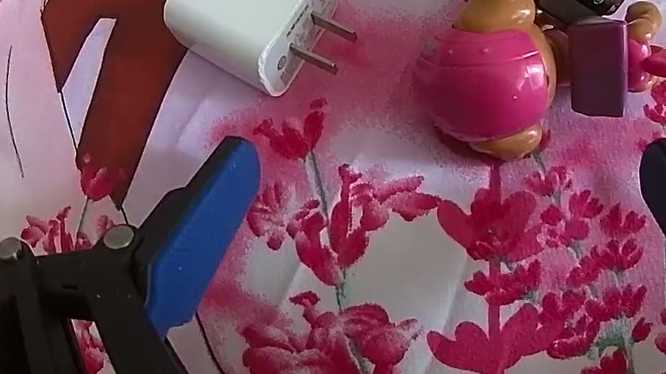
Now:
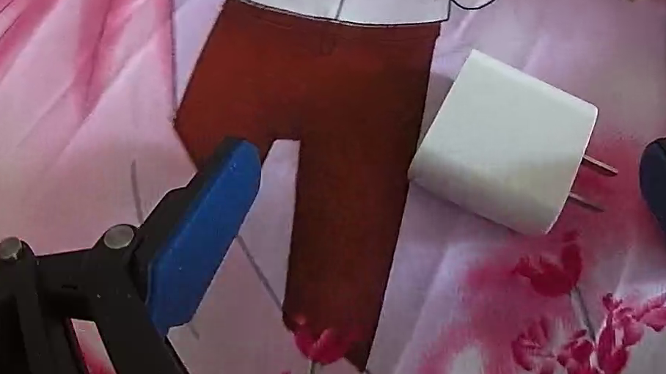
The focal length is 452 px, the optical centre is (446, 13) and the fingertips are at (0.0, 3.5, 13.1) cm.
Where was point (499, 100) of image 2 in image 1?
out of view
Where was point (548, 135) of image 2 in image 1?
out of view
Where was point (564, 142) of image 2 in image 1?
out of view
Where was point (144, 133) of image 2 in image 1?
[22, 26]
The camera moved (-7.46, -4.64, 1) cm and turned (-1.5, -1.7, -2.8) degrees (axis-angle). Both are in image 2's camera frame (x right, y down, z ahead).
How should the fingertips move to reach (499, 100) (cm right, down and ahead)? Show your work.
In image 1: out of view, so can't triangulate
Estimated depth ≈ 12.1 cm
Right of the camera = (x - centre x) * depth / focal length = (499 - 446) * 12.1 / 452 = 1.4 cm
Down from the camera = (y - centre y) * depth / focal length = (100 - 13) * 12.1 / 452 = 2.3 cm
Offset = (right, down, depth) - fingertips = (1.4, 2.3, 12.1) - (0.0, 3.5, 13.1) = (1.4, -1.2, -1.0) cm
Between the fingers? maybe
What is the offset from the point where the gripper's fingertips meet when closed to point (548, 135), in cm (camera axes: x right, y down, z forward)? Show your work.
In image 1: out of view, so can't triangulate
Estimated depth ≈ 11.7 cm
Right of the camera ≈ 2.7 cm
Down from the camera ≈ 3.3 cm
Offset = (right, down, depth) - fingertips = (2.7, 3.3, 11.7) - (0.0, 3.5, 13.1) = (2.7, -0.2, -1.4) cm
Between the fingers? maybe
